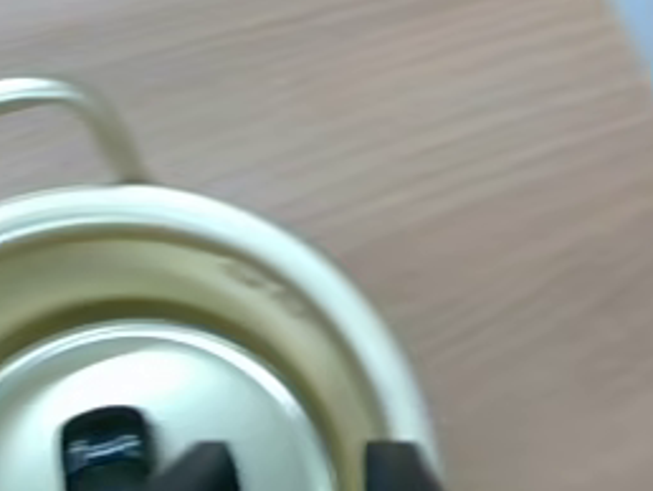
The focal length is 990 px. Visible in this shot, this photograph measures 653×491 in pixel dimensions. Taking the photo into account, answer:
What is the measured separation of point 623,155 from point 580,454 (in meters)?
0.109

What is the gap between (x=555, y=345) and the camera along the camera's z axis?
1.076 feet

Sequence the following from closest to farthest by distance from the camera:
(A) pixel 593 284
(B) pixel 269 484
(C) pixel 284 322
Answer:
(C) pixel 284 322, (B) pixel 269 484, (A) pixel 593 284

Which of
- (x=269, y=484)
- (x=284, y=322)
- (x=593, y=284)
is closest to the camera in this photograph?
(x=284, y=322)

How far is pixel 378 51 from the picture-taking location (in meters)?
0.355

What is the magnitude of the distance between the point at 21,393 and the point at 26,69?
112 millimetres

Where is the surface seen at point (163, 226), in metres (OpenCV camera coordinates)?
(-0.042, -0.005, 0.264)

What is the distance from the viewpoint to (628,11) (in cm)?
36.0

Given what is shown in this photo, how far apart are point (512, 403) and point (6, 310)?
0.523 ft

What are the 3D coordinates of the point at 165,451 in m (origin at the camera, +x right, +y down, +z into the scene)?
(-0.048, 0.063, 0.306)

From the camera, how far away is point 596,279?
13.22 inches

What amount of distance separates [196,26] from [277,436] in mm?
148

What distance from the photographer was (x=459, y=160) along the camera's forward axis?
345 millimetres

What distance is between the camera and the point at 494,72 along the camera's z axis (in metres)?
0.356

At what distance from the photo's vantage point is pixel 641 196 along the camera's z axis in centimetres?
34.5

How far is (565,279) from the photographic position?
0.335 meters

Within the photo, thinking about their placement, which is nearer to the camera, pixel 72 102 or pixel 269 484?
pixel 269 484

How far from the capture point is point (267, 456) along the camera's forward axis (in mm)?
308

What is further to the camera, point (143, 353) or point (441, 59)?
point (441, 59)

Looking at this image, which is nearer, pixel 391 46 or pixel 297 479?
pixel 297 479

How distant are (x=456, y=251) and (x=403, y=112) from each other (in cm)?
5.4

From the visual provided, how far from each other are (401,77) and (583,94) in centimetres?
6.8

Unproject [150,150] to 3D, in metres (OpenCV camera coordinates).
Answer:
(-0.059, -0.032, 0.338)
